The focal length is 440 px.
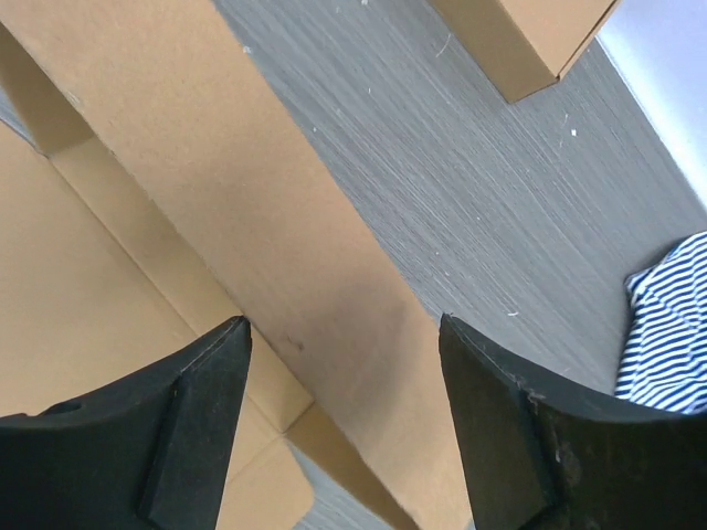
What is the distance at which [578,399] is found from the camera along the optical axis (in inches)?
2.97

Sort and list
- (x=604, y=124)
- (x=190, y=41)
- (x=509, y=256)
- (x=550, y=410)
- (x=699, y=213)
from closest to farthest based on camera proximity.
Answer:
(x=550, y=410) < (x=190, y=41) < (x=509, y=256) < (x=604, y=124) < (x=699, y=213)

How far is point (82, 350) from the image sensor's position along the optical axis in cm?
28.3

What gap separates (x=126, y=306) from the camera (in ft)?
0.962

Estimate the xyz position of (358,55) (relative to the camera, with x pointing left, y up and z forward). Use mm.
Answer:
(-9, 180, 361)

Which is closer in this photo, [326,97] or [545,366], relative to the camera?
[326,97]

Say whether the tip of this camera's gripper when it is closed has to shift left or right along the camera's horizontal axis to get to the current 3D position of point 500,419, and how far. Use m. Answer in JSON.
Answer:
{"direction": "right", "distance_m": 0.034}

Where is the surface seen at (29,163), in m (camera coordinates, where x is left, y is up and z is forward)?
(0.201, 0.067, 0.272)

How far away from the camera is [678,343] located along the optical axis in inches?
20.07

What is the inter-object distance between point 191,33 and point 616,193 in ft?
1.646

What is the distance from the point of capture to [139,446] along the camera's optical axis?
0.073 metres

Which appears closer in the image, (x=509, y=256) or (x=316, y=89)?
(x=316, y=89)

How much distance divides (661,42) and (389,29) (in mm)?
320

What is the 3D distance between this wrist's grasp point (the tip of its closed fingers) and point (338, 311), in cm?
0.8

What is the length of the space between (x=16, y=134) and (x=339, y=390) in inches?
10.49

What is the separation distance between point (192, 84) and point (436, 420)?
15.4 centimetres

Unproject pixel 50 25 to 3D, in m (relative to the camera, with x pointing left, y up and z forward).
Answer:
(0.080, 0.066, 0.116)

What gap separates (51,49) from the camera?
11.6 centimetres

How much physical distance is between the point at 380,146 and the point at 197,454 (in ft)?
1.033

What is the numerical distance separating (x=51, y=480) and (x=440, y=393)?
0.485ft

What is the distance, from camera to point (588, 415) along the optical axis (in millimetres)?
62

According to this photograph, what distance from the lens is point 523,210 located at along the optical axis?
433 mm

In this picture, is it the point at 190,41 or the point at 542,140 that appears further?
the point at 542,140

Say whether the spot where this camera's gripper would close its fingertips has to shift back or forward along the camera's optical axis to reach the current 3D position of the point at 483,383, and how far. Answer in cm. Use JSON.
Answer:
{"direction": "back", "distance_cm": 4.8}

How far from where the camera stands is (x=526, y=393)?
8.0cm

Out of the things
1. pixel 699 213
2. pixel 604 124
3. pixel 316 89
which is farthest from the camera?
pixel 699 213

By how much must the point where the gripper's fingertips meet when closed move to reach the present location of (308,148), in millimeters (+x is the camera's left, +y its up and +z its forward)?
(12, 61, 3)
